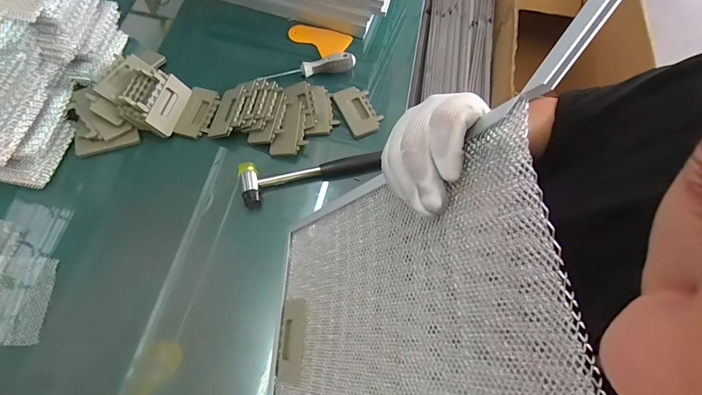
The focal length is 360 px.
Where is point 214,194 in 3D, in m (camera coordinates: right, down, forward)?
(-0.406, -0.008, 1.065)

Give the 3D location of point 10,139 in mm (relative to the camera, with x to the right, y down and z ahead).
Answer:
(-414, -71, 434)

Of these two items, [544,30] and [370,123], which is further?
[544,30]

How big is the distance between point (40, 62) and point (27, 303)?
1.087 feet

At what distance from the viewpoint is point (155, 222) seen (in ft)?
3.095

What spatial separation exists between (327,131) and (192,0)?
389 mm

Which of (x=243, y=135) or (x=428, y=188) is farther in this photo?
(x=243, y=135)

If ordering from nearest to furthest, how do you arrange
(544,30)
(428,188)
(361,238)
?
(428,188) < (361,238) < (544,30)

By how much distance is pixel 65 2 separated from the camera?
18.94 inches

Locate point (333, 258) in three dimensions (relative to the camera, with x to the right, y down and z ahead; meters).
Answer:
(-0.019, 0.064, 0.375)

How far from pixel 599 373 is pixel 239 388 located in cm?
104.0

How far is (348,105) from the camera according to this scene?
0.559m

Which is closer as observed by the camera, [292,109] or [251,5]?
[292,109]

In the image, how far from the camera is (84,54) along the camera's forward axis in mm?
530

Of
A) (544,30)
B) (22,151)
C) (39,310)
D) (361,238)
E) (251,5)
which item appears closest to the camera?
(361,238)

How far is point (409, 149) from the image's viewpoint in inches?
9.61

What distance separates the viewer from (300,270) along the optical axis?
1.396 feet

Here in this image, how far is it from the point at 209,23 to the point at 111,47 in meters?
0.200

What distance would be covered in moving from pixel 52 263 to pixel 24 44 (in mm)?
294

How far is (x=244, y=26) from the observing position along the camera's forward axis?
0.682 m

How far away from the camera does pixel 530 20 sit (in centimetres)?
95.6

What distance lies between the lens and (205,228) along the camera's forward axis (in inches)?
41.08

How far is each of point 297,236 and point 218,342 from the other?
722mm
